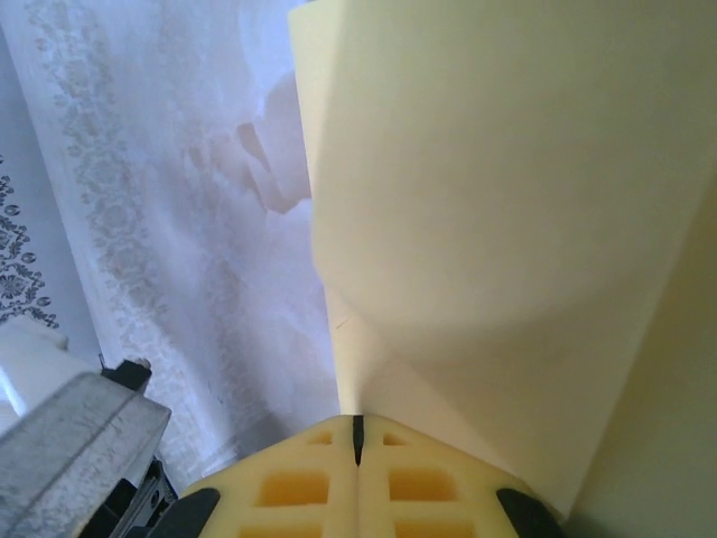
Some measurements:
> Report the depth value at the paper at (504,169).
[A] 0.022 m
[B] 0.015 m
[C] 0.034 m
[D] 0.053 m
[D]
> Compute the depth of the point at (271,259) in camera coordinates.
[A] 0.110 m
[B] 0.029 m
[C] 0.056 m
[D] 0.015 m
[A]
> Who's farther from the camera here, the point at (45,44) or the point at (403,136)?
[A] the point at (403,136)
[B] the point at (45,44)
[B]
> Is the point at (159,374) further away from the camera than the point at (613,259)?
[A] No
[B] Yes
[B]
> Between the point at (271,286) and the point at (280,484), which is further from where the shot was taken?
[A] the point at (271,286)
[B] the point at (280,484)
[A]
> How far do you reckon the paper at (504,169) is from the point at (45,44)?
[A] 0.470 m
[B] 0.335 m
[B]
> Estimate the true distance between the point at (159,374) and the point at (613,259).
[A] 0.292 m
[B] 0.595 m
[A]
